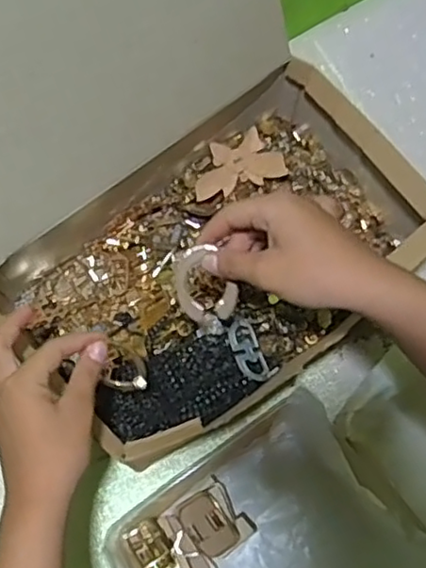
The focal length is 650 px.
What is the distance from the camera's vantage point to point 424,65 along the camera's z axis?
674 mm

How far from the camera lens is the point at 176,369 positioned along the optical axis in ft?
1.68

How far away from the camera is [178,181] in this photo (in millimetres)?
610

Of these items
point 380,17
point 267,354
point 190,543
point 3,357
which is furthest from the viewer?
point 380,17

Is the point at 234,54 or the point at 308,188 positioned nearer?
the point at 234,54

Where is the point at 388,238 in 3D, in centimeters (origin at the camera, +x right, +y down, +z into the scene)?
(16.0, -4.1, 60.1)

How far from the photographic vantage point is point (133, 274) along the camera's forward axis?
59.1 centimetres

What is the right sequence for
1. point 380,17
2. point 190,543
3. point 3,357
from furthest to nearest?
point 380,17 → point 190,543 → point 3,357

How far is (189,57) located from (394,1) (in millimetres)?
317

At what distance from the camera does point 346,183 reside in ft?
1.97

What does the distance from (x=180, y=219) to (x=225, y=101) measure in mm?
120

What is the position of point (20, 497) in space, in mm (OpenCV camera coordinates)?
(-117, 129, 381)

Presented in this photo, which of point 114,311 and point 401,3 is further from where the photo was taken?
point 401,3

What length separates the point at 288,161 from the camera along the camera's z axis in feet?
2.00

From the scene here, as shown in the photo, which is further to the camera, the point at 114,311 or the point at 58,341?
the point at 114,311

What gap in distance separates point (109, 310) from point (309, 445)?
0.694 feet

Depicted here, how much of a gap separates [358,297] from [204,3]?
0.25 m

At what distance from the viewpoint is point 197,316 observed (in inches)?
17.81

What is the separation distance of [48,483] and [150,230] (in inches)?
11.15

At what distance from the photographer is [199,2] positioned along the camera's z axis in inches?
18.97

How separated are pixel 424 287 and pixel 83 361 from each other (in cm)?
22.1

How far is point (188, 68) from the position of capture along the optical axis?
0.50 meters

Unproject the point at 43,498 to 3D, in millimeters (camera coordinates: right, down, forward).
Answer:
(-101, 128, 377)
